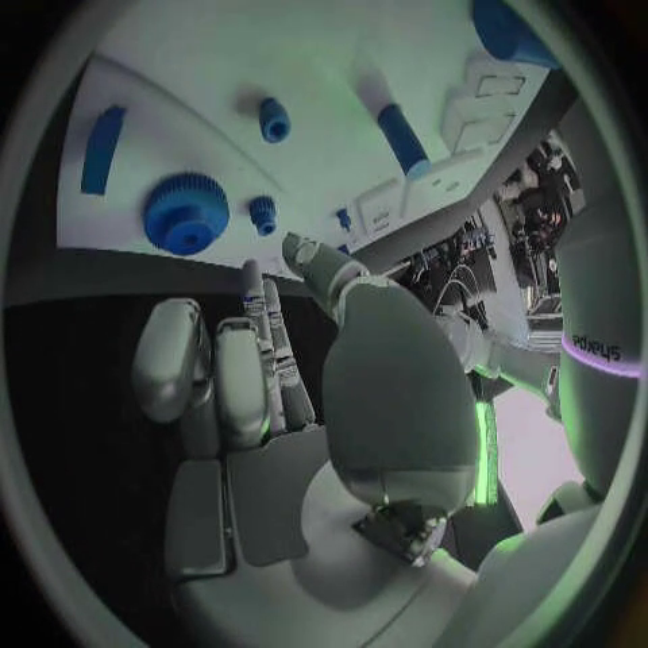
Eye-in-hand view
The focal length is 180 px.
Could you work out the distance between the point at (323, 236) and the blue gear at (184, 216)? 7.2 inches.
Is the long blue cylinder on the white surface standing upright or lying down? It is lying down on its side.
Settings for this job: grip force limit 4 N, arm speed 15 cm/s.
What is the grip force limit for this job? The grip force limit is 4 N.
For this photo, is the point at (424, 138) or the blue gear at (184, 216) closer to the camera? The blue gear at (184, 216).
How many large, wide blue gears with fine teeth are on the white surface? Just one.
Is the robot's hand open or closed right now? The hand is open, with nothing held between its fingers and thumb.
